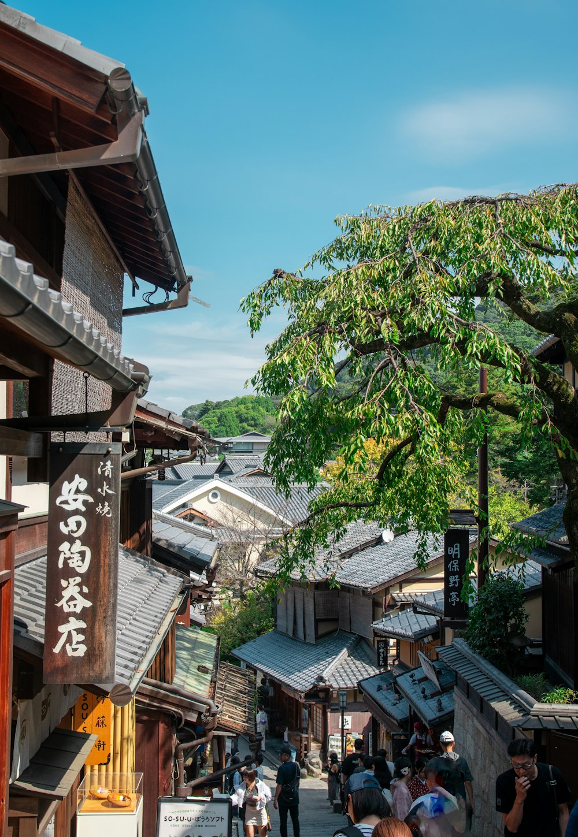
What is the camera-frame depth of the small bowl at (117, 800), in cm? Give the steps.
Edges: (106, 797), (131, 802)
Physical size parallel to the image plane ≈ 27.9 cm
Size in pixels = √((131 - 106)² + (802 - 797)²) = 25 px
Focal length ≈ 720 px
Depth = focal length · physical size / size in pixels = 720 · 27.9 / 25 = 803.5 cm
